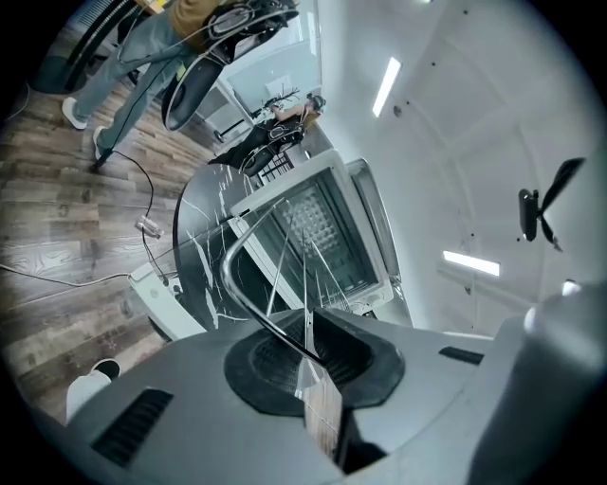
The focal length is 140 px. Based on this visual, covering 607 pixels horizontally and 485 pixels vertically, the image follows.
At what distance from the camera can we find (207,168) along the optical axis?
0.29 metres

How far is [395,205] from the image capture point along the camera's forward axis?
3182mm

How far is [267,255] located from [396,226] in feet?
12.48

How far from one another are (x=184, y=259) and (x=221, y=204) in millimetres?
179

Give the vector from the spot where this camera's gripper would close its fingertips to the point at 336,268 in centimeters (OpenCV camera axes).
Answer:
(7.0, 2.0, 25.9)

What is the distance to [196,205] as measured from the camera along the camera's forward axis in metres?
0.22

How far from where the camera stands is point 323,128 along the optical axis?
326.0 centimetres

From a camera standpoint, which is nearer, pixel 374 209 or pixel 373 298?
pixel 374 209

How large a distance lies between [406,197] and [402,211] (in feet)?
1.20

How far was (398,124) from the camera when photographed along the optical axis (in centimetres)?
238.6

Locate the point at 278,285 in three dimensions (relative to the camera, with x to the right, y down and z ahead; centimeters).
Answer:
(-6.5, 10.4, 32.0)

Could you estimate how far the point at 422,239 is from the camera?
3159 mm

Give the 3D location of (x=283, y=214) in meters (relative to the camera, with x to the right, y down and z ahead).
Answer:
(-0.052, -0.058, 0.312)

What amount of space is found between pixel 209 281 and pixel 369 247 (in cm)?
31.5

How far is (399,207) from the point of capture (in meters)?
3.16

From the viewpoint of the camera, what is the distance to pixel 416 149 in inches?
95.30

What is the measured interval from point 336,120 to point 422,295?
18.156 ft

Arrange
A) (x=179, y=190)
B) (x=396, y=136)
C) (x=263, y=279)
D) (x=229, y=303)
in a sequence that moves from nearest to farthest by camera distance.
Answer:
(x=229, y=303) → (x=263, y=279) → (x=179, y=190) → (x=396, y=136)

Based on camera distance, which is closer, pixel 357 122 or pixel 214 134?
pixel 214 134

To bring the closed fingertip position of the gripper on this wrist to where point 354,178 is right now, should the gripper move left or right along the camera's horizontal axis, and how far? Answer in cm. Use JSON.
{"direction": "right", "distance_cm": 8.2}

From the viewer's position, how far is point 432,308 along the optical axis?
11.322 ft

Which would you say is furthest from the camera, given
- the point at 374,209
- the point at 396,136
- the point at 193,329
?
the point at 396,136

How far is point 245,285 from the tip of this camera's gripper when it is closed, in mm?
192

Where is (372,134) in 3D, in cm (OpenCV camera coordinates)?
(162.9, -263.7, 291.8)

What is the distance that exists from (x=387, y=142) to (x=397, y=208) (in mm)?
1660

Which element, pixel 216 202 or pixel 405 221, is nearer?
pixel 216 202

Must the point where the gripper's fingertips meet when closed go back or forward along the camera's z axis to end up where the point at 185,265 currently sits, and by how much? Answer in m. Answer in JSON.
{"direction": "forward", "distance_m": 0.047}
